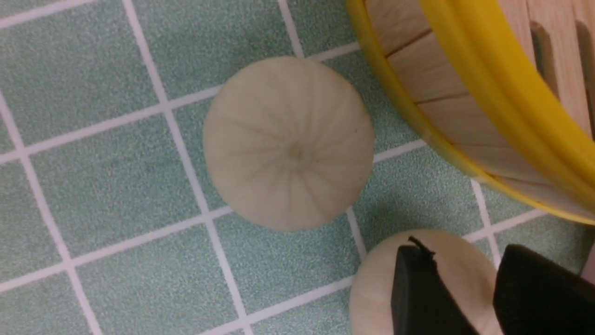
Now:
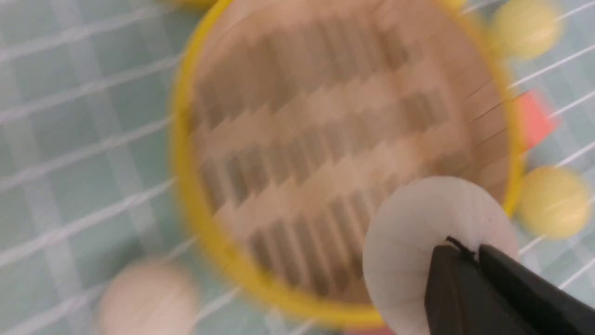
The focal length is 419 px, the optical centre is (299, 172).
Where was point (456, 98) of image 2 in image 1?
out of view
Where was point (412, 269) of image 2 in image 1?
moved
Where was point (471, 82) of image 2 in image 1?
out of view
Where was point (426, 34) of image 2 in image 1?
out of view
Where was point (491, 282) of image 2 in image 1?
on the gripper
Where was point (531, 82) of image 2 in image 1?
out of view
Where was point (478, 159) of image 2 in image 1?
out of view
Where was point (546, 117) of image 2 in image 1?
out of view
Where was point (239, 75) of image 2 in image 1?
out of view
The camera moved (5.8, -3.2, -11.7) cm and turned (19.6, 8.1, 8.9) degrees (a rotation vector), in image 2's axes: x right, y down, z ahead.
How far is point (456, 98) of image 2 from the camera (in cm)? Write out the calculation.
In image 1: out of view, so can't triangulate
Estimated depth ≈ 31.1 cm
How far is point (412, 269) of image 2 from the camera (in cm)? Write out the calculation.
In image 1: it moved, so can't triangulate
Estimated depth ≈ 11.4 cm
